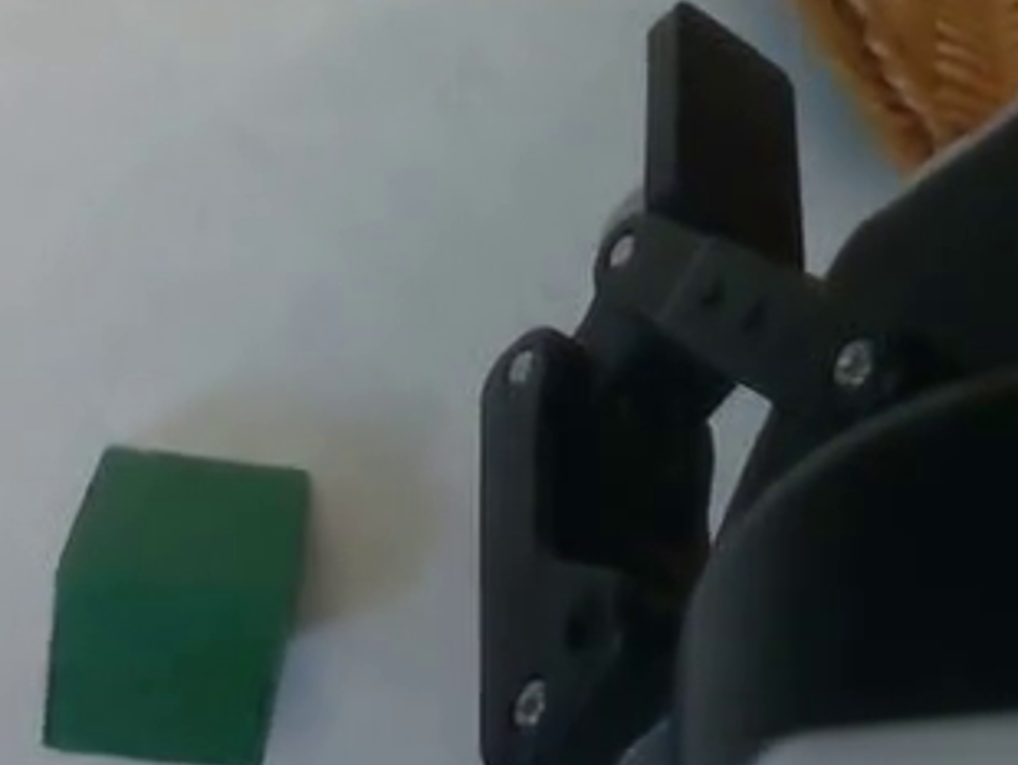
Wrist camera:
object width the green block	4.9 cm
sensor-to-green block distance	43.9 cm
